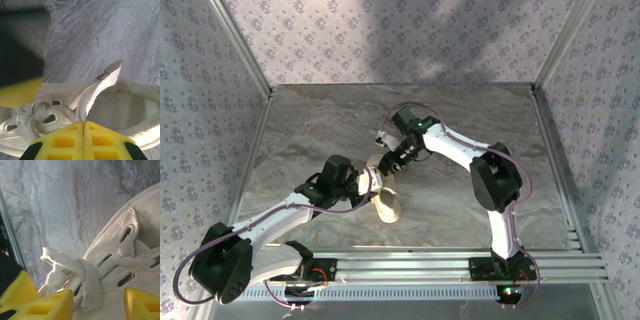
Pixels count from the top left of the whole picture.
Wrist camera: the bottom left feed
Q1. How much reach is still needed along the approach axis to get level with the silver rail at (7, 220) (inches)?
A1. 10.9 inches

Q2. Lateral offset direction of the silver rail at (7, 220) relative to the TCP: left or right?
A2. Left

